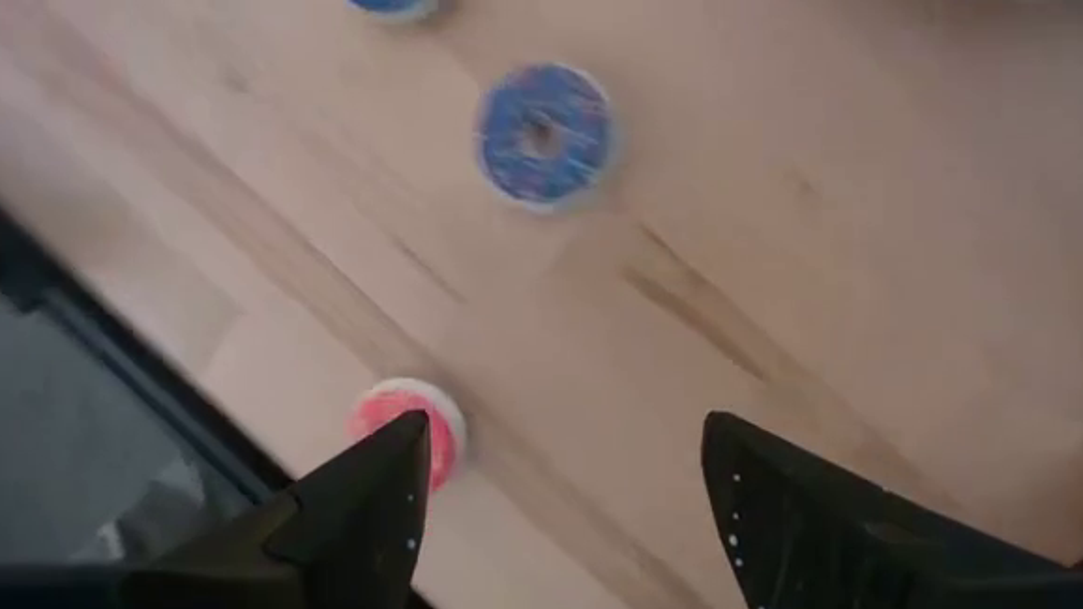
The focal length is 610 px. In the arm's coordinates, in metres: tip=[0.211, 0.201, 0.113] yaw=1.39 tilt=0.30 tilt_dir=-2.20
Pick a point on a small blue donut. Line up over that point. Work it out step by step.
Small blue donut: pixel (546, 133)
Spot straight below the gripper: (637, 314)
Offset right in the image ≈ -0.031 m
Offset up in the image ≈ 0.062 m
Image right, in the arm's axes = (cos(yaw), sin(yaw)) = (cos(1.39), sin(1.39)) = (0.180, 0.984)
Image up, in the arm's axes = (-sin(yaw), cos(yaw)) = (-0.984, 0.180)
Move = offset right × image right + offset up × image up = -0.031 × (0.180, 0.984) + 0.062 × (-0.984, 0.180) = (-0.067, -0.019) m
Goal = tip + move = (0.211, 0.201) + (-0.067, -0.019) = (0.144, 0.182) m
Distance to move = √((-0.067)² + (-0.019)²) = 0.070 m
Lined up to begin with (within 0.02 m)? 0.070 ≥ 0.02, so no
